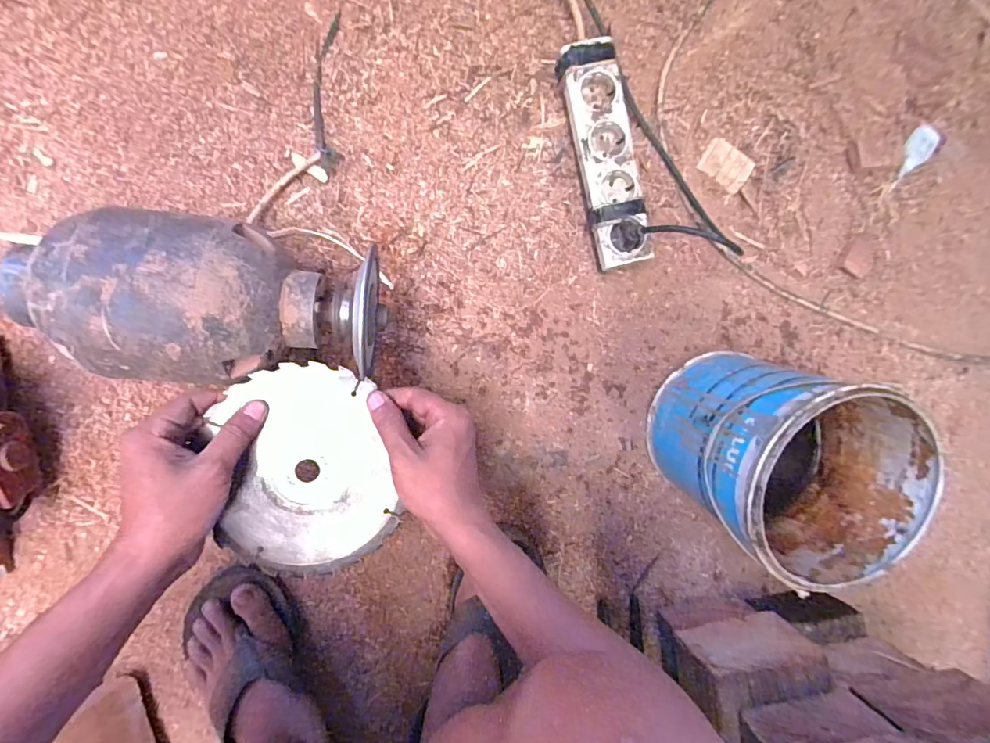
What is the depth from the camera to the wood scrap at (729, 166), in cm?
59.7
